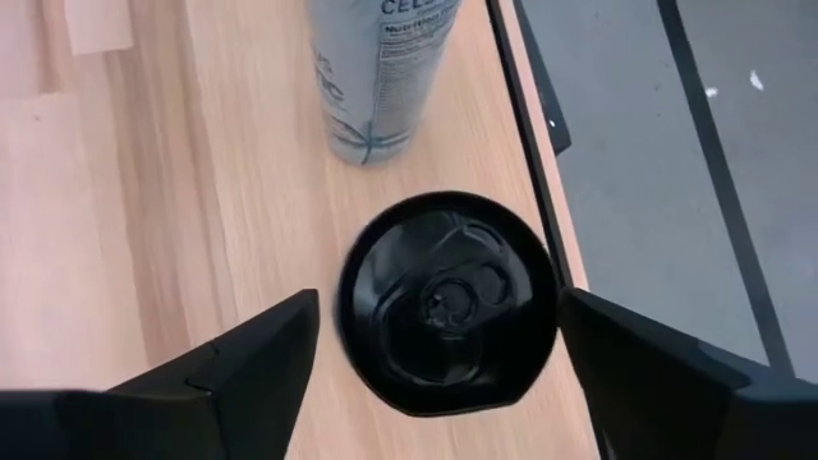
The tall white can sits 3 inches from the gripper's fingertips.
